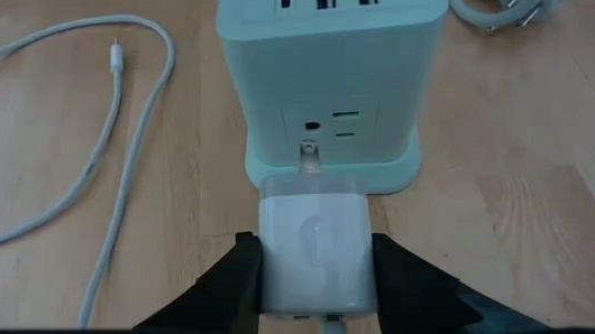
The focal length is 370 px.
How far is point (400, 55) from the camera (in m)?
0.108
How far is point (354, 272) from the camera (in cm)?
9.6
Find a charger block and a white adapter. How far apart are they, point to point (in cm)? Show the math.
Charger block: pixel (331, 43), depth ~ 10.3 cm
White adapter: pixel (316, 231), depth ~ 10.1 cm
Offset across the image ~ 5.4 cm
Depth offset = 10.3 - 10.1 = 0.2 cm
Total distance = sqrt(offset across the image**2 + depth offset**2) = sqrt(5.4**2 + 0.2**2) = 5.4 cm
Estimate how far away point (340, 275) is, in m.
0.096
